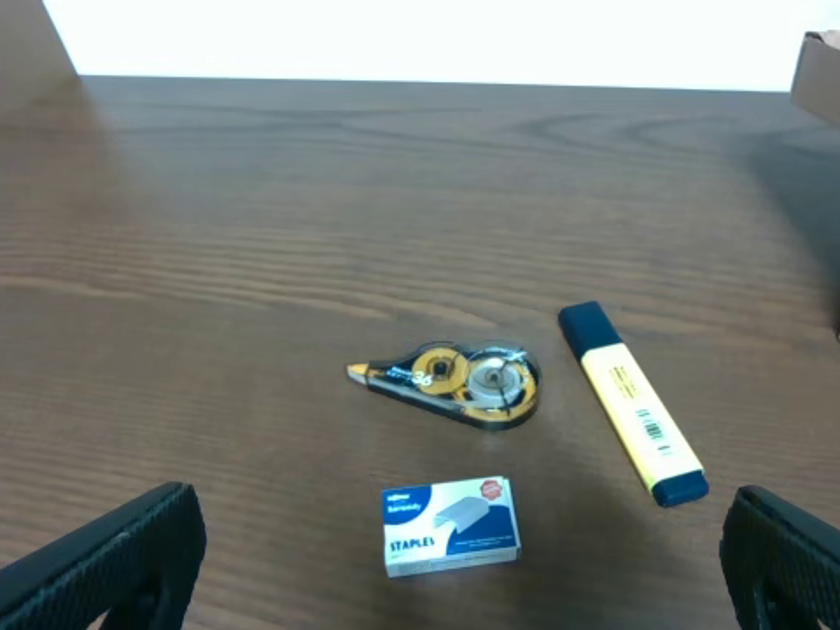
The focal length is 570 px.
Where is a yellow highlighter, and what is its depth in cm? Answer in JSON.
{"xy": [657, 447], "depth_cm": 24.6}
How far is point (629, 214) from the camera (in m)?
0.401
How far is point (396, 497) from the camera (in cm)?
23.2
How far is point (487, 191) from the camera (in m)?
0.428
